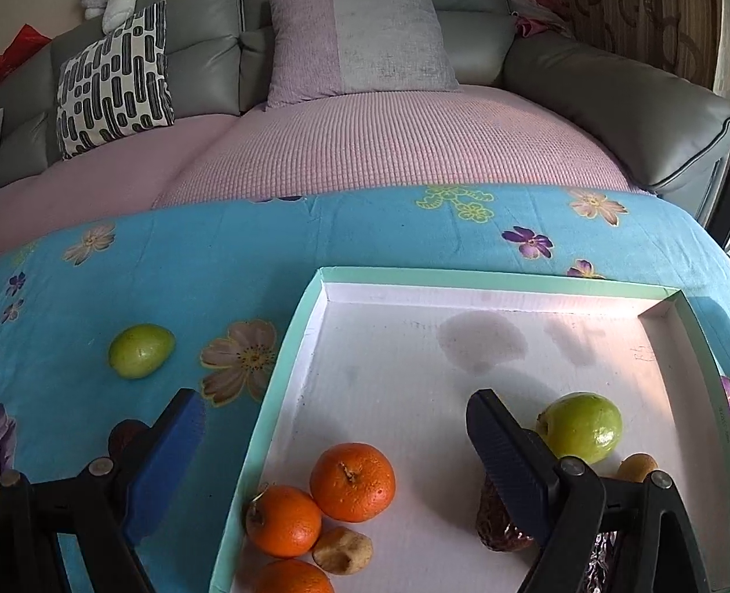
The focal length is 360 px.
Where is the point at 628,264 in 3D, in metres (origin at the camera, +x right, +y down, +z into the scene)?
(0.250, -0.030, 0.266)

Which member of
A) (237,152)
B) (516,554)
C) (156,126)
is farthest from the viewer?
(156,126)

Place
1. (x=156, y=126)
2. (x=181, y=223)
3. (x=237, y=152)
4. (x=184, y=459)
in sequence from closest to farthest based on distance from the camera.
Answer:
(x=184, y=459) → (x=181, y=223) → (x=237, y=152) → (x=156, y=126)

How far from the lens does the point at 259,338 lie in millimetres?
240

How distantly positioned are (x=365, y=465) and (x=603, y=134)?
0.625 meters

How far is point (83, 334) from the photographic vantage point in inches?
9.66

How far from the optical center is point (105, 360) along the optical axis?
22.6 cm

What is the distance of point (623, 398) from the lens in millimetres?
179

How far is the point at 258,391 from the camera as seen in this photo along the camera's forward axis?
210 millimetres

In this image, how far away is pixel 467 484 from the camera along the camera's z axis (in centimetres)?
15.9

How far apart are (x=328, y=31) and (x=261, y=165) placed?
0.416 metres

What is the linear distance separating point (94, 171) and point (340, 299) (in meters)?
0.671

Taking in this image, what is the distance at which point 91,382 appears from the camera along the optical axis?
211mm

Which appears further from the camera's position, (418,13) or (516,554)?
(418,13)

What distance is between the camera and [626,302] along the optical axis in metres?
0.218

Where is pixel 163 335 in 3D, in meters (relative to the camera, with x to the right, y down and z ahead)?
(-0.144, 0.028, 0.225)

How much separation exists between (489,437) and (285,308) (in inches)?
7.58

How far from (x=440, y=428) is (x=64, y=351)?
1.033 ft

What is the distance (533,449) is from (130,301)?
0.322 meters

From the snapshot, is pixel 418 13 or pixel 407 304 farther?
pixel 418 13

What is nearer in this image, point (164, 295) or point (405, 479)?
point (405, 479)

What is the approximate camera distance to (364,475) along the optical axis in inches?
5.49

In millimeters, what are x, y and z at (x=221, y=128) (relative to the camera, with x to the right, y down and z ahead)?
(-342, -414, 748)
